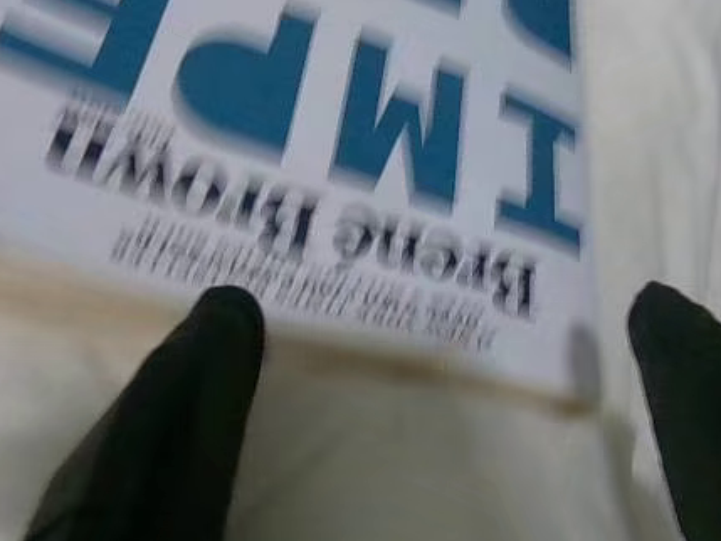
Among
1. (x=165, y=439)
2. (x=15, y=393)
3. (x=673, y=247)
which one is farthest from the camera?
(x=673, y=247)

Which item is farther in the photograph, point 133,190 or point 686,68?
point 686,68

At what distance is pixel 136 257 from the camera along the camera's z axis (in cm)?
11.1

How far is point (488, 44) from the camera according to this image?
0.16 metres

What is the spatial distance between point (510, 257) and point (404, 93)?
4.1cm

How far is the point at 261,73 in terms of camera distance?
13.0cm

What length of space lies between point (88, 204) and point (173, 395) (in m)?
0.05

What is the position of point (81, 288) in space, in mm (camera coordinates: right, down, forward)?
(-40, 2, 102)

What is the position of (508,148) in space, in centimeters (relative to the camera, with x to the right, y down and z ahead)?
(3.2, -2.7, 14.8)

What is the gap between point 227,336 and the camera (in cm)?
8.7

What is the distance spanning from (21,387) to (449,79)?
0.329 feet

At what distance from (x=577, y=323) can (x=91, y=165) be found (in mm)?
98

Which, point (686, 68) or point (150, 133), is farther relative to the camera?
point (686, 68)

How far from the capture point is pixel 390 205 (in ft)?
0.42

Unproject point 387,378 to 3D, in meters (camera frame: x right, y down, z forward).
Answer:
(0.005, 0.019, 0.125)

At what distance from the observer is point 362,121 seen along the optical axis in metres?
0.14

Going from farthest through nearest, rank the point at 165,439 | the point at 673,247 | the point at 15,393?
1. the point at 673,247
2. the point at 15,393
3. the point at 165,439

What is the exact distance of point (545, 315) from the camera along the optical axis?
0.14 meters

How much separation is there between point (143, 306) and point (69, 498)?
0.134 ft

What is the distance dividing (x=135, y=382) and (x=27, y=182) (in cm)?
5.1

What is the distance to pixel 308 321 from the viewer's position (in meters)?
0.11

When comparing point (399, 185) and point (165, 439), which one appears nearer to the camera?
point (165, 439)

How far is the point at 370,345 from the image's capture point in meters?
0.12
